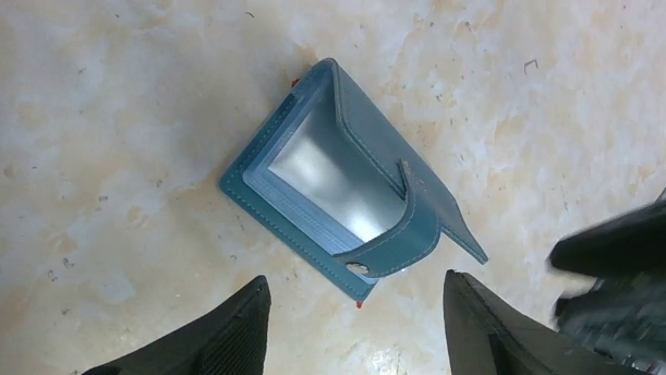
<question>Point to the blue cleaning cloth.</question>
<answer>no blue cleaning cloth in this image</answer>
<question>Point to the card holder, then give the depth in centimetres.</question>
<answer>(352, 195), 20.9 cm</answer>
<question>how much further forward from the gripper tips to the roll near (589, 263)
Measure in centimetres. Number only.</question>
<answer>not in frame</answer>
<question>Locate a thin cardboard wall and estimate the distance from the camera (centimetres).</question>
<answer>no thin cardboard wall in view</answer>
